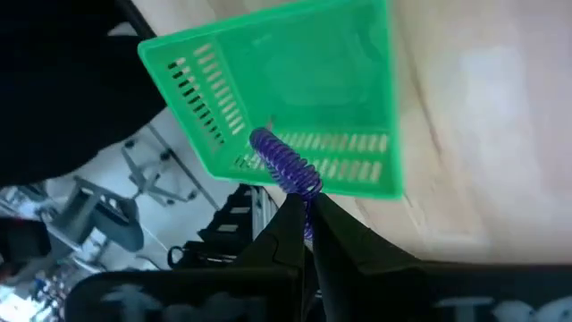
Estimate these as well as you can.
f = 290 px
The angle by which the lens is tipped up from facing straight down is 49 deg.
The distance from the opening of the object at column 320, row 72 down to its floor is 5.4 cm.
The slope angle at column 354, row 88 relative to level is 0 deg.
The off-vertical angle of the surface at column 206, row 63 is 10 deg.
